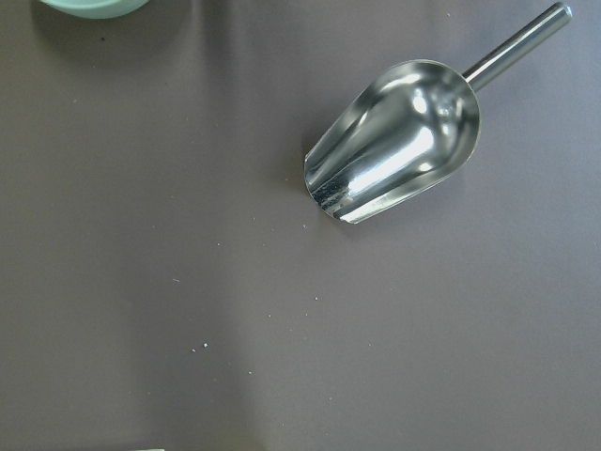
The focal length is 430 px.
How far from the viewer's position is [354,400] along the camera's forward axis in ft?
1.238

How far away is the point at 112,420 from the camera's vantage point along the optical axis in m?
0.369

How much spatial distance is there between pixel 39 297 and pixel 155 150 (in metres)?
0.158

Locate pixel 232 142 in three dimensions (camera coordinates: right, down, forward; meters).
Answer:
(-0.060, -0.071, 0.375)

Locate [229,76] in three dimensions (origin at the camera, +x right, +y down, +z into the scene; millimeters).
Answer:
(-62, -128, 376)

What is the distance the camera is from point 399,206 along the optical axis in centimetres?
38.1

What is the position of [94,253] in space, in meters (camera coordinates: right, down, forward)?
(-0.176, 0.025, 0.370)

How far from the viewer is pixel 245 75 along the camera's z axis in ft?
1.235

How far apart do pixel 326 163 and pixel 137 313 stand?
205 millimetres

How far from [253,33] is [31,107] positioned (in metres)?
0.200

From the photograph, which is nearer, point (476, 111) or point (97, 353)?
point (476, 111)

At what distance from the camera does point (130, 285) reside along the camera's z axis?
0.371 metres

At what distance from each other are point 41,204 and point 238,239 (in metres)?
0.169

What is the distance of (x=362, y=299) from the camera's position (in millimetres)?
379

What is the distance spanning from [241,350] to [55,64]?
0.292 m

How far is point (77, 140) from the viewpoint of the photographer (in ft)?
1.214

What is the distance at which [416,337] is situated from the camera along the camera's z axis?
380mm

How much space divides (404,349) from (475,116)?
204mm

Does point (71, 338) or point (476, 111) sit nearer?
point (476, 111)

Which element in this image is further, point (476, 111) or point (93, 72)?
point (93, 72)

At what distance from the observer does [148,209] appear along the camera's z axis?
0.372 m
